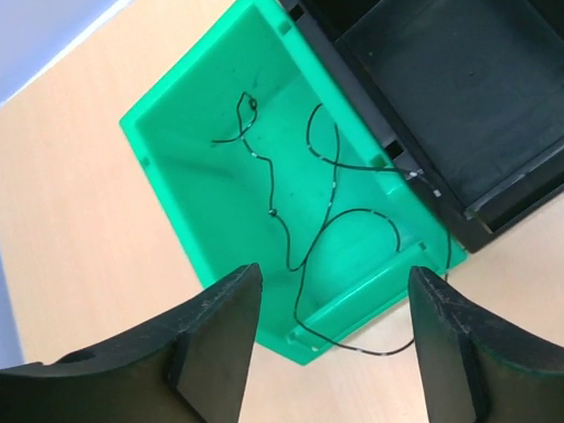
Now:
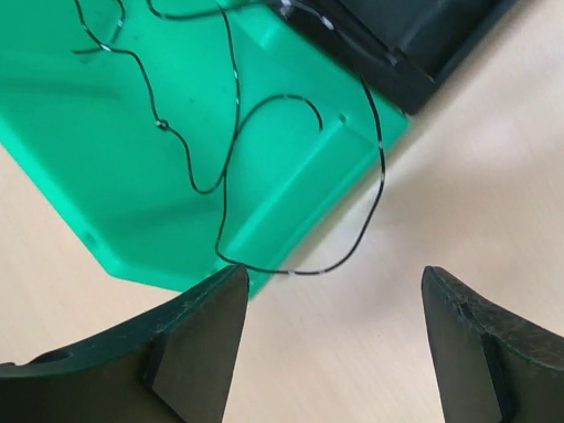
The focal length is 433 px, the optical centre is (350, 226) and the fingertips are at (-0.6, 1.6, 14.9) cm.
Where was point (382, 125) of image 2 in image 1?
[451, 258]
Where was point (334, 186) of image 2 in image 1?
[403, 292]
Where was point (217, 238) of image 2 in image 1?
[295, 307]
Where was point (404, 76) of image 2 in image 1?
[473, 228]
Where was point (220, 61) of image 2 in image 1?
[322, 172]
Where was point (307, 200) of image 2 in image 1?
[380, 298]
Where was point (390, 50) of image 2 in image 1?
[467, 209]
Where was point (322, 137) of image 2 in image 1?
[405, 257]
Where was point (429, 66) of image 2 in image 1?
[491, 224]
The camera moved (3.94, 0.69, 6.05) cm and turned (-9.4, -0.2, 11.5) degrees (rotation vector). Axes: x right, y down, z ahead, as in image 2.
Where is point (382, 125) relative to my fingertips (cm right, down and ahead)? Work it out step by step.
Match in image 1: (451, 258)
Lens distortion: small
Without the rotation = (451, 258) rotated by (9.4, 0.2, -11.5) degrees = (450, 166)
Shift in x = 450 − 382 = 68 px
Pixels from centre = 450 − 350 = 100 px
Depth = (focal length × move right − pixels from centre × move ahead) / shift = (433 × 3.94 − 100 × 6.05) / 68 = (1706.02 − 605) / 68 = 1101.02 / 68 = 16.2 cm
Right of the camera = (x − centre x) × depth / focal length = (382 − 350) × 16.2 / 433 = 1.2 cm
Down from the camera = (y − centre y) × depth / focal length = (125 − 226) × 16.2 / 433 = -3.8 cm
From the fingertips = (right, down, depth) − fingertips = (1.2, -3.8, 16.2) − (-0.6, 1.6, 14.9) = (1.8, -5.4, 1.3) cm
If I closed now, would that point be between the fingertips? no
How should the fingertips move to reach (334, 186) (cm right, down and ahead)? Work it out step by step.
Match in image 1: (403, 292)
Lens distortion: small
Without the rotation = (403, 292) rotated by (9.4, 0.2, -11.5) degrees = (409, 209)
Shift in x = 409 − 334 = 75 px
Pixels from centre = 409 − 350 = 59 px
Depth = (focal length × move right − pixels from centre × move ahead) / shift = (433 × 3.94 − 59 × 6.05) / 75 = (1706.02 − 356.95) / 75 = 1349.07 / 75 = 18.0 cm
Right of the camera = (x − centre x) × depth / focal length = (334 − 350) × 18.0 / 433 = -0.7 cm
Down from the camera = (y − centre y) × depth / focal length = (186 − 226) × 18.0 / 433 = -1.7 cm
From the fingertips = (right, down, depth) − fingertips = (-0.7, -1.7, 18.0) − (-0.6, 1.6, 14.9) = (-0.1, -3.3, 3.1) cm
If I closed now, would that point be between the fingertips? no
